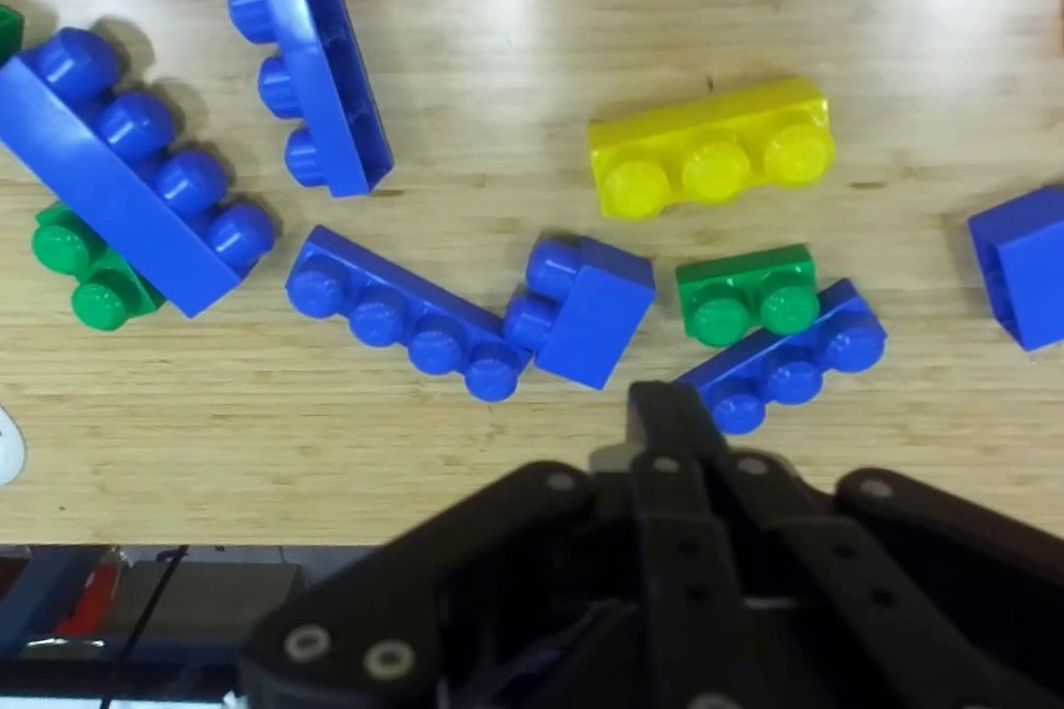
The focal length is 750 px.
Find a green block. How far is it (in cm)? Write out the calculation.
Pixel: (746, 291)
Edge pixels: (681, 309), (815, 286)
Size in pixels = √((815 - 681)² + (309 - 286)²) = 136 px
Physical size ≈ 6.1 cm
Depth = focal length · physical size / size in pixels = 750 · 6.1 / 136 = 33.6 cm
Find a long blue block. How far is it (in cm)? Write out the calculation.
Pixel: (88, 137)
Edge pixels: (80, 217), (173, 121)
Size in pixels = √((173 - 80)² + (217 - 121)²) = 134 px
Physical size ≈ 6.1 cm
Depth = focal length · physical size / size in pixels = 750 · 6.1 / 134 = 34.1 cm
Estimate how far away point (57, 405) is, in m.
0.440
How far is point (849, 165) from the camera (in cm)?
34.6
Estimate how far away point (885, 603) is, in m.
0.087
